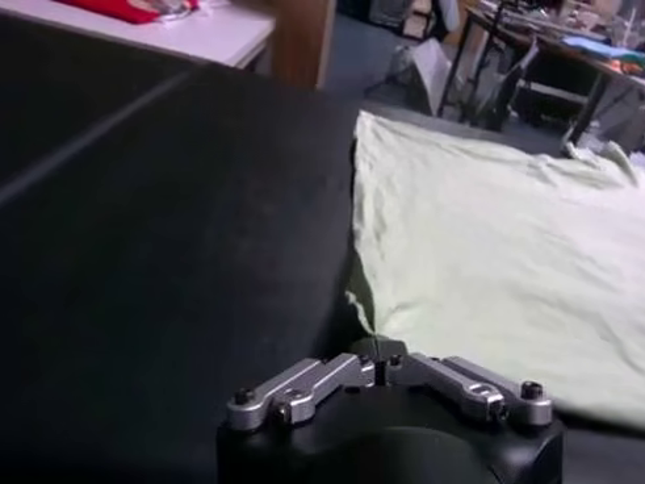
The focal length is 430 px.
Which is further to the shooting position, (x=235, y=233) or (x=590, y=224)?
(x=590, y=224)

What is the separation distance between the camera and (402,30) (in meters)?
5.51

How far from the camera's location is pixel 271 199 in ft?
1.27

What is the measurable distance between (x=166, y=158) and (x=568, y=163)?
1.700 ft

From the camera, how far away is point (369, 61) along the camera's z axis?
408.5cm

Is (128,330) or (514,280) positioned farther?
(514,280)

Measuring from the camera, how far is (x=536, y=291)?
0.33 meters

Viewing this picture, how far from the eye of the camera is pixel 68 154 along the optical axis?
0.39 meters

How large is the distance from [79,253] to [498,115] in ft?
7.54

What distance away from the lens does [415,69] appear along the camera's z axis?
3.33 m

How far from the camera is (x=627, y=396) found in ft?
0.88

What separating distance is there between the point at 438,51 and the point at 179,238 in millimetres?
3351

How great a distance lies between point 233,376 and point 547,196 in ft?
1.38

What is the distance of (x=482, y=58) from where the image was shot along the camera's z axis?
220.2 cm

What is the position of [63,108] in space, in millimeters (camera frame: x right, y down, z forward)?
(-259, -134, 454)

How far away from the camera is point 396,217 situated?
379 millimetres

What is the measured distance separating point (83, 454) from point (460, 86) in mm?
3447

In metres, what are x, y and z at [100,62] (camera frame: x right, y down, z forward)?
(-0.280, -0.227, 0.569)

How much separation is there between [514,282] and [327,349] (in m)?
0.17

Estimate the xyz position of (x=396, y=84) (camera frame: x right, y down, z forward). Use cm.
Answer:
(62.8, -133.0, 362.2)

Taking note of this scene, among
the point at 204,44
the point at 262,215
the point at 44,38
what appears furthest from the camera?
the point at 204,44

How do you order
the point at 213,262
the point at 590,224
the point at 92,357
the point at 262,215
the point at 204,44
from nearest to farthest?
the point at 92,357 < the point at 213,262 < the point at 262,215 < the point at 590,224 < the point at 204,44

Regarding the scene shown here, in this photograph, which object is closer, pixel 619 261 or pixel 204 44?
pixel 619 261
